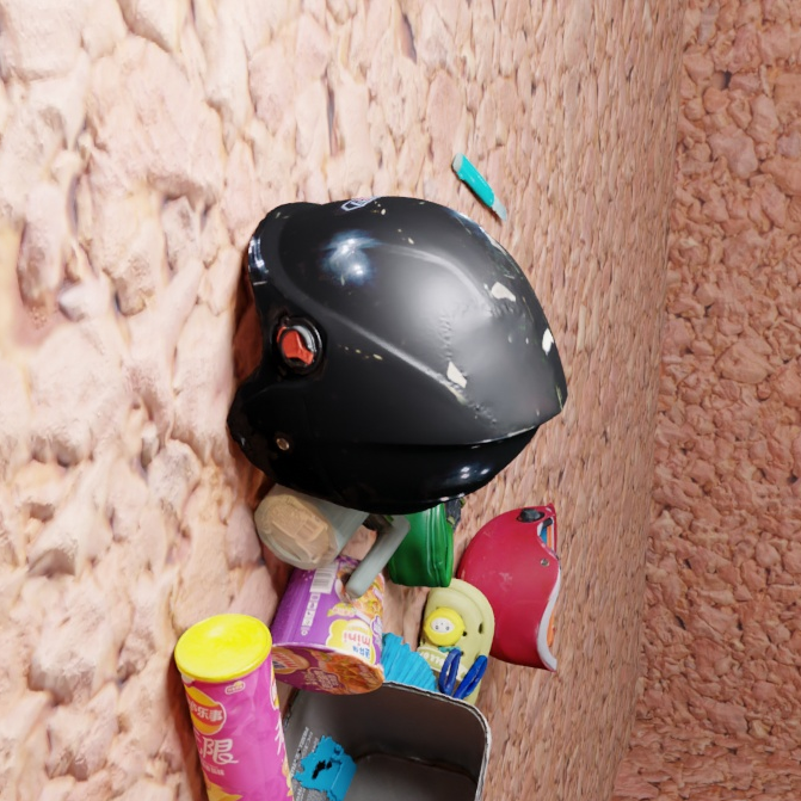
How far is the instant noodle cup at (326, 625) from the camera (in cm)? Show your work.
Endpoints: (340, 556), (339, 695)
True size ≈ 12.3 cm
Size in the image = √((340 - 339)² + (695 - 556)²) = 139 px
Focal length ≈ 1100 px
Distance = focal length × true size / size in the image = 1100 × 12.3 / 139 = 97.3 cm
